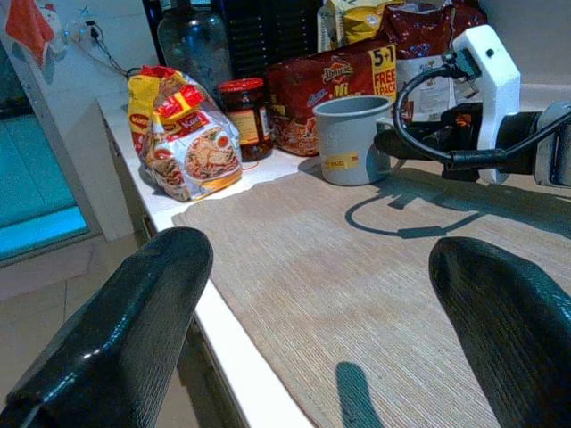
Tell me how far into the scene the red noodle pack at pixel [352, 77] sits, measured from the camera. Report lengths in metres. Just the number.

0.48

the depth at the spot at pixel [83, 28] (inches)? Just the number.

46

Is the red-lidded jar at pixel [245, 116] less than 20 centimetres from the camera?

no

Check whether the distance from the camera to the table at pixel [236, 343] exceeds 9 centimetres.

yes

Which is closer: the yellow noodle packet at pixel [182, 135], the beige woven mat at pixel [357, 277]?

beige woven mat

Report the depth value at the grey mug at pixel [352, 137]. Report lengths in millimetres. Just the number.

363

